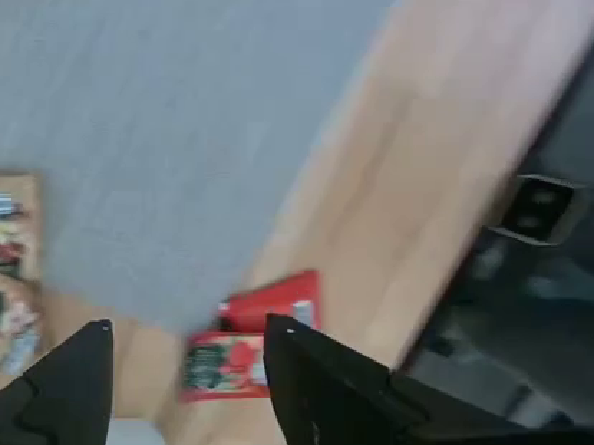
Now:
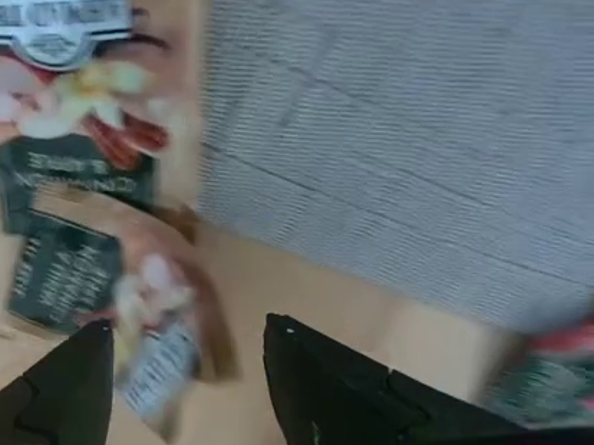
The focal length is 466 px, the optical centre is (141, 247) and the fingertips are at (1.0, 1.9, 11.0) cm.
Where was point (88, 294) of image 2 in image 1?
out of view
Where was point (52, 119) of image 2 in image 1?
out of view
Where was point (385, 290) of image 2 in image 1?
[130, 320]
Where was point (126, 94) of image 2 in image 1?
[9, 232]
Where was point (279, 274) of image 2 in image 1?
[74, 311]
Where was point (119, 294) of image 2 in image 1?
[3, 320]
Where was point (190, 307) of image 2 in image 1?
[37, 321]
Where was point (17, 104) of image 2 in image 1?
out of view
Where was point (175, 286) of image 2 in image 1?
[30, 313]
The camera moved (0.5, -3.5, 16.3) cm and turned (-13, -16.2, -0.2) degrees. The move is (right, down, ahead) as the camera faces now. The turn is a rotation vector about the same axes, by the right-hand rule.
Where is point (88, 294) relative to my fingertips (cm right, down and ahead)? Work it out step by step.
Same point in image 1: out of view, so can't triangulate
Depth ≈ 13.6 cm
Right of the camera = (x - centre x) · depth / focal length = (88 - 141) · 13.6 / 466 = -1.5 cm
Down from the camera = (y - centre y) · depth / focal length = (294 - 247) · 13.6 / 466 = 1.4 cm
From the fingertips = (right, down, depth) - fingertips = (-1.5, 1.4, 13.6) - (1.0, 1.9, 11.0) = (-2.5, -0.5, 2.6) cm
Would closing now pinch that exact spot? no
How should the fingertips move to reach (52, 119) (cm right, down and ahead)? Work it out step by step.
Same point in image 1: out of view, so can't triangulate
Depth ≈ 10.8 cm
Right of the camera = (x - centre x) · depth / focal length = (52 - 141) · 10.8 / 466 = -2.1 cm
Down from the camera = (y - centre y) · depth / focal length = (119 - 247) · 10.8 / 466 = -3.0 cm
From the fingertips = (right, down, depth) - fingertips = (-2.1, -3.0, 10.8) - (1.0, 1.9, 11.0) = (-3.1, -4.9, -0.2) cm
Would closing now pinch that exact spot? no
